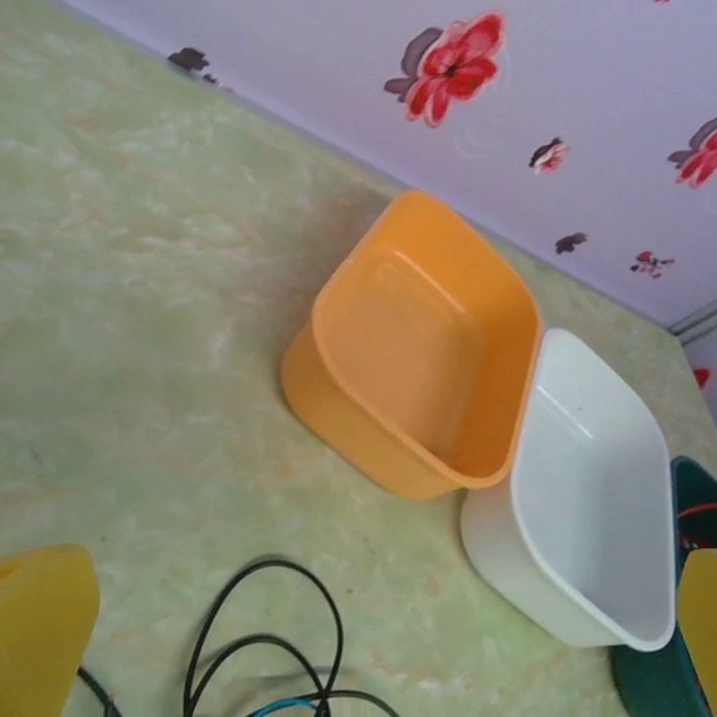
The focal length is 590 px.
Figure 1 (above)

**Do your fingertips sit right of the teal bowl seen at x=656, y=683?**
No

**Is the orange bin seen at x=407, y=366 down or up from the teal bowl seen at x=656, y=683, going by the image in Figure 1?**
Up

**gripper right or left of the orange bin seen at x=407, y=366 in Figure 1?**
Left

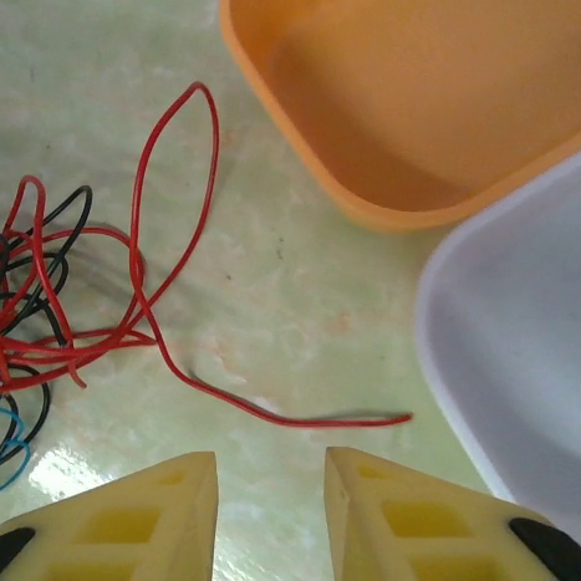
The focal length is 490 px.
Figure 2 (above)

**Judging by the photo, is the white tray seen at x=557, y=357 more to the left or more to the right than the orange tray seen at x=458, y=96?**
Right

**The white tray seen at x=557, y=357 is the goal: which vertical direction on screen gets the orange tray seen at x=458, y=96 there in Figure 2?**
Down

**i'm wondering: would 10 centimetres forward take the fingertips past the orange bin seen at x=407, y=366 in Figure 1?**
No

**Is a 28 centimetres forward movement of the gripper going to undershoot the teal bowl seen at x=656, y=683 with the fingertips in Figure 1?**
No

